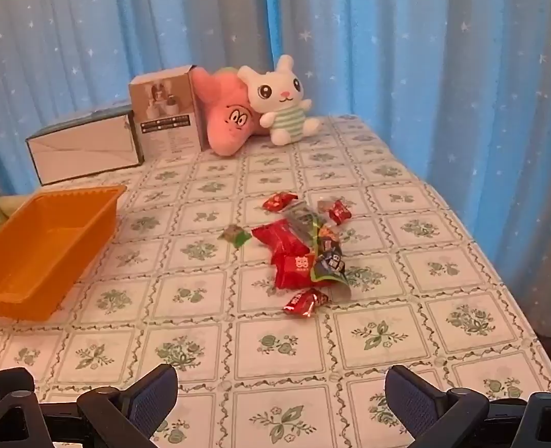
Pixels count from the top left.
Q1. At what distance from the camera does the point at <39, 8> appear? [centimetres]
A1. 93.6 centimetres.

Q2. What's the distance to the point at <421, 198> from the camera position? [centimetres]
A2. 56.8 centimetres.

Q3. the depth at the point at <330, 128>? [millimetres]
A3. 876 millimetres.

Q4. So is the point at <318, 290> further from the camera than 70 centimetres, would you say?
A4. No.

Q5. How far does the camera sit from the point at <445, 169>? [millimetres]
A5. 1012 millimetres.

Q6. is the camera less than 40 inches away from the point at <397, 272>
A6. Yes.

